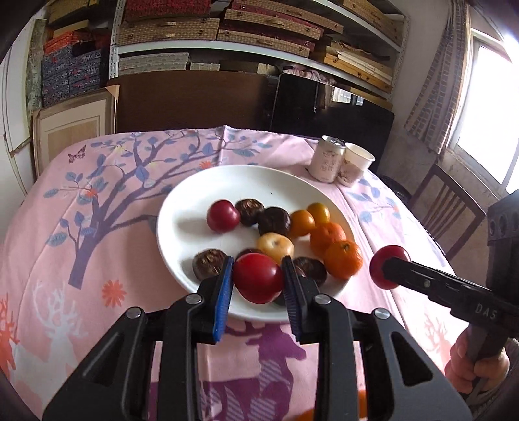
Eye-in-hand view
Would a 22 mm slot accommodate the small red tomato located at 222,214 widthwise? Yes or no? no
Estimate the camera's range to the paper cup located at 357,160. Roughly 369 mm from the viewpoint.
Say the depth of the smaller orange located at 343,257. The depth is 188 mm.
